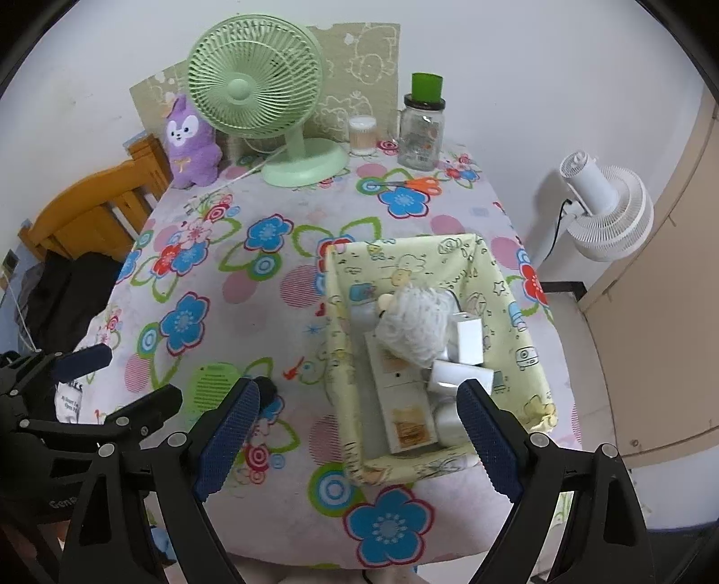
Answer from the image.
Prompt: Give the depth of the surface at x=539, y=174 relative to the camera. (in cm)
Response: ~59.3 cm.

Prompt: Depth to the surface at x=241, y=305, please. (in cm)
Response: ~33.4 cm.

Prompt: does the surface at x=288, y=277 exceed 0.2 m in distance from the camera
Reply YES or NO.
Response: YES.

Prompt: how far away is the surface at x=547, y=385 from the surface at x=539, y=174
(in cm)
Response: ~71.6 cm.

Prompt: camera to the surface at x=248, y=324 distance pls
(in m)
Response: ~0.320 m.

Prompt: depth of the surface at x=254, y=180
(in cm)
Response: ~48.1 cm.

